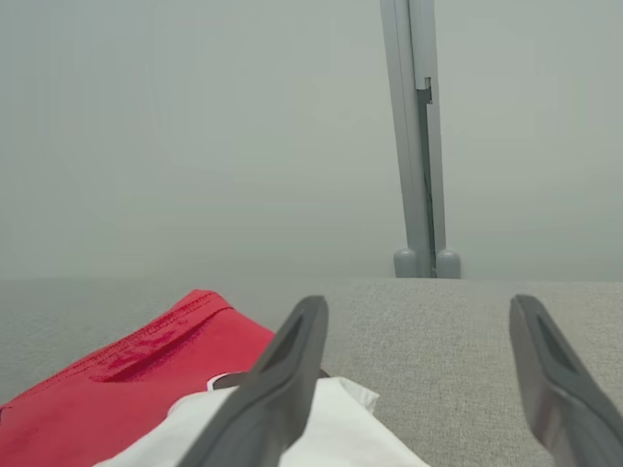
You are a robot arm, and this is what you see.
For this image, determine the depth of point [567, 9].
Somewhere near 51.1 cm.
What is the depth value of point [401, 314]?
Approximately 35.4 cm.
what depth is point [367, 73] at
The camera is 64.6 cm from point [367, 73].
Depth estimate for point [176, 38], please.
Close to 73.1 cm.
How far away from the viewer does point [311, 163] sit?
That's 73.8 cm.
